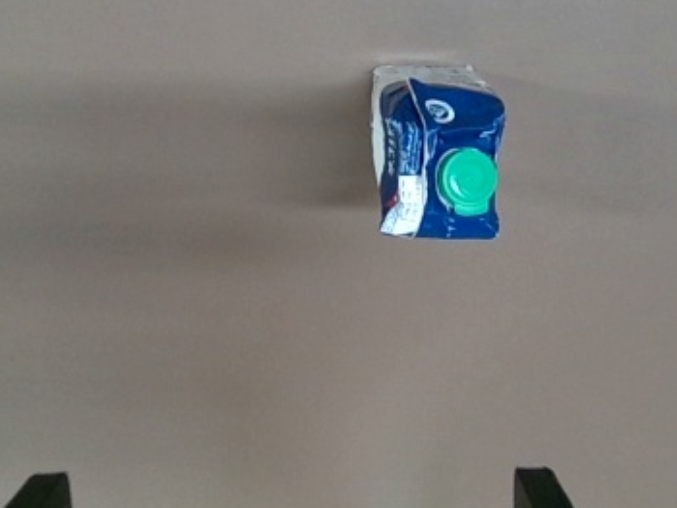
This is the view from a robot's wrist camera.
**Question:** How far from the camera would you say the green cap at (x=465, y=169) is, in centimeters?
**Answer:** 39.7

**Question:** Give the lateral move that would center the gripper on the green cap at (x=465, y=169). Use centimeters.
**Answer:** right by 7.8

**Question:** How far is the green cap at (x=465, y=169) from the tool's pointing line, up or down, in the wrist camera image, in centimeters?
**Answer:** up by 5.4

